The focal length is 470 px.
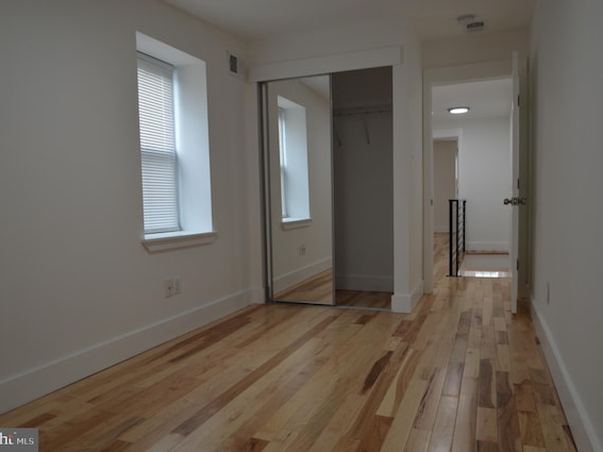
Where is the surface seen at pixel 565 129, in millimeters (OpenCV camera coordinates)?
(1240, -455, 2213)

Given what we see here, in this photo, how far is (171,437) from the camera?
191 cm

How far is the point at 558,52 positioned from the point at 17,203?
278 cm

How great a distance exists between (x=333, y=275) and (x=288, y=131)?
136 centimetres

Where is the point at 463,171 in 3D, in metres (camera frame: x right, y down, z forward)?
(3.03, -1.02, 8.84)

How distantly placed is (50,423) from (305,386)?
1.16 meters

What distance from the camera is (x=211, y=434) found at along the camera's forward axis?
6.32 feet

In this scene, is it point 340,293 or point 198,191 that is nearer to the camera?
point 198,191

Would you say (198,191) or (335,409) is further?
(198,191)

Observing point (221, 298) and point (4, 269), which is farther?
point (221, 298)

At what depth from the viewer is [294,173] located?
4.28m

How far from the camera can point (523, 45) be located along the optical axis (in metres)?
4.11

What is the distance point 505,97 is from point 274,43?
13.6 ft

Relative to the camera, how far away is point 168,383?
248 cm

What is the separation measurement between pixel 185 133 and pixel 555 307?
2807 mm

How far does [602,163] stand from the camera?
1.51 meters

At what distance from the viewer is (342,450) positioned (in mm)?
1771

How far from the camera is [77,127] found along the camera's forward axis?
2.57 meters

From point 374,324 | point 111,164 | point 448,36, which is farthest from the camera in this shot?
point 448,36

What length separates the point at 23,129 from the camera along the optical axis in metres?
2.28

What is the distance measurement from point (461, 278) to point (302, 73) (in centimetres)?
298

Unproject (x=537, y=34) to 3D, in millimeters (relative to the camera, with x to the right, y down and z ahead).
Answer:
(1683, -1364, 3356)

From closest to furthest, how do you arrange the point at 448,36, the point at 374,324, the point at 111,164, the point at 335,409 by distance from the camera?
1. the point at 335,409
2. the point at 111,164
3. the point at 374,324
4. the point at 448,36
